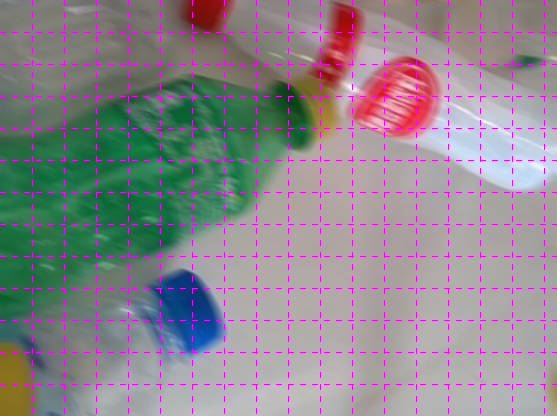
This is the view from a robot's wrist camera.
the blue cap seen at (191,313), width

17 mm

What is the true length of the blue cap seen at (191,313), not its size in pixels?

31 mm

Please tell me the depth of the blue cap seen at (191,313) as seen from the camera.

207 mm

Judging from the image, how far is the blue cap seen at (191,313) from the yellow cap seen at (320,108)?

100 mm

